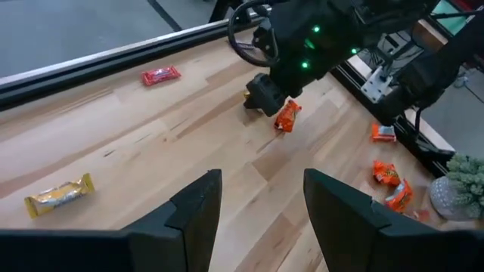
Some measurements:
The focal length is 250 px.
### Would the gold candy located at (x=60, y=193) have a bigger row number than the red candy located at (x=160, y=75) in an image array where row 0 is the top?
yes

### Which vertical edge of the frame is the closest one to the gold candy located at (x=60, y=193), left or right?
left

### If I add a logo on one half, which half makes it overlap the gold candy located at (x=60, y=193), left or right?
left

### A rangefinder aimed at the red candy located at (x=160, y=75) accidentally measured the gold candy located at (x=60, y=193) instead. Is the resulting reading for the red candy located at (x=160, y=75) too low or too high?
too low

### If paint floods the photo upward from the bottom, does the red candy located at (x=160, y=75) stay clear of it longer than the gold candy located at (x=60, y=193)?
yes

### Pulling the red candy located at (x=160, y=75) toward the side edge of the photo it's farthest from: left or right?
right

